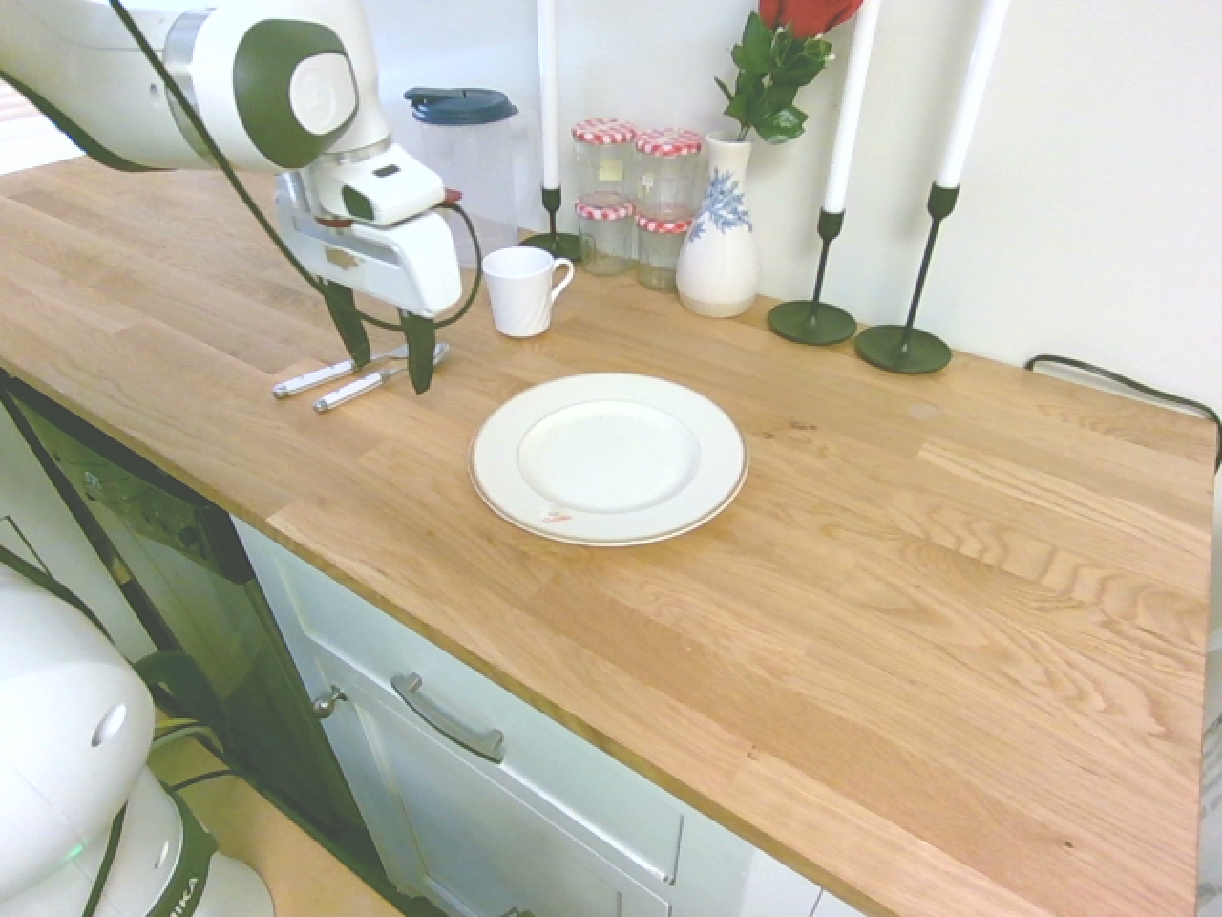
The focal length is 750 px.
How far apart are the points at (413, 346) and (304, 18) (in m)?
0.26
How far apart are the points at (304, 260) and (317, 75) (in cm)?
23.7
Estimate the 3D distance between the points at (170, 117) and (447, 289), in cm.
21.5
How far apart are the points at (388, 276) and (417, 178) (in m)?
0.08
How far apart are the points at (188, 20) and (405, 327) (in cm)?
26.0
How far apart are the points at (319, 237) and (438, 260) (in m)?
0.13
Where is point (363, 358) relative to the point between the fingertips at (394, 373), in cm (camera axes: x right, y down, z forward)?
-3.4, -1.7, 1.5
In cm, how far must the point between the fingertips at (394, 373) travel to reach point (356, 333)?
5.3
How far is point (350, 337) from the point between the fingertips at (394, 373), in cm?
5.3
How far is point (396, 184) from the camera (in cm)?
56.6
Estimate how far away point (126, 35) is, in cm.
45.5
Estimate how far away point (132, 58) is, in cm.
45.2
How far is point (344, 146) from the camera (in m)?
0.56
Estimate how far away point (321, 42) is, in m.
0.47
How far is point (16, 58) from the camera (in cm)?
41.6
